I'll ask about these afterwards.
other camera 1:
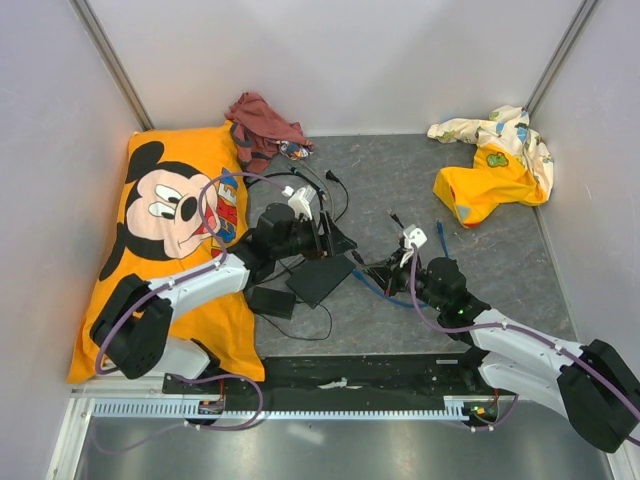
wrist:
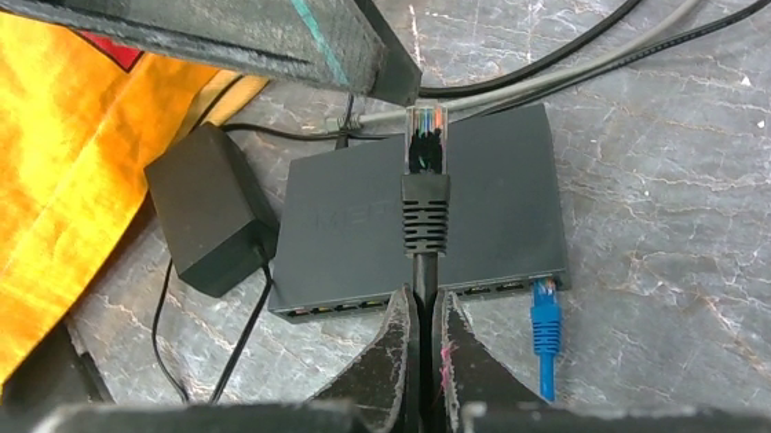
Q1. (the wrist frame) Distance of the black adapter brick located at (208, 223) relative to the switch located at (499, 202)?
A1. about 17.2 cm

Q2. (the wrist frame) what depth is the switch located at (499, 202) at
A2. about 27.1 cm

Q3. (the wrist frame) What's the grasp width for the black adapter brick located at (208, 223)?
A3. about 6.5 cm

